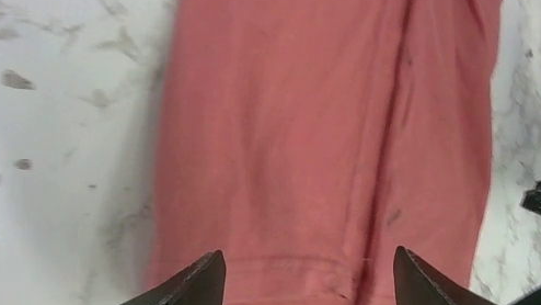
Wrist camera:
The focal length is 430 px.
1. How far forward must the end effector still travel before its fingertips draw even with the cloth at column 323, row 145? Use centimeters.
~11.6 centimeters
